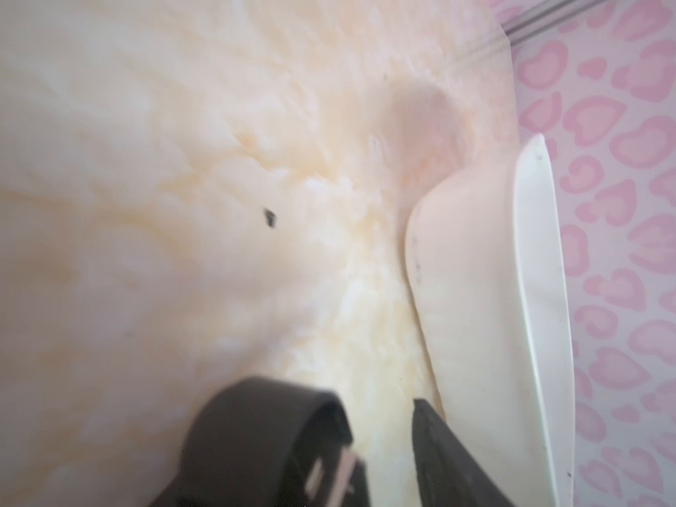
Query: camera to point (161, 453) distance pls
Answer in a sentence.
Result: Point (161, 453) appears at a camera distance of 7.9 centimetres.
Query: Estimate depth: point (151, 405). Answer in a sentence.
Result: Seen from the camera, point (151, 405) lies at a depth of 7.8 centimetres.
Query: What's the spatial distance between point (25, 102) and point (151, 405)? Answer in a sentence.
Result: A straight line from point (25, 102) to point (151, 405) would be 7.7 centimetres long.
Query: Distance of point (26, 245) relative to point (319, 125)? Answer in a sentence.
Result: Measured in 3D, the distance from point (319, 125) to point (26, 245) is 11.0 centimetres.
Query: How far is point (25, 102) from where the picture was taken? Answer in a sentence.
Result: The camera's distance to point (25, 102) comes out to 6.3 centimetres.
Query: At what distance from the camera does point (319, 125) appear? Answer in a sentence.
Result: The camera sees point (319, 125) at a depth of 13.5 centimetres.
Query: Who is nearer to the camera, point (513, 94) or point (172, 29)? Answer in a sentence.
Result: In this photo, of point (513, 94) and point (172, 29), the one closer to the camera is point (172, 29).
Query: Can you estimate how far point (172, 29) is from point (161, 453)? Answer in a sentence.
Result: A string stretched from point (161, 453) to point (172, 29) would measure 12.0 centimetres.
